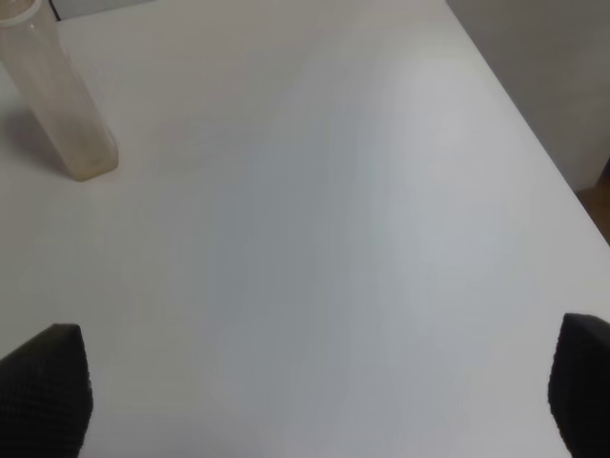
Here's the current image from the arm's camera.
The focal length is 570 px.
lateral correction for the bottle at pixel <59, 100>: Left 184 mm
jaw tips to the bottle at pixel <59, 100> forward along the gripper's axis: 337 mm
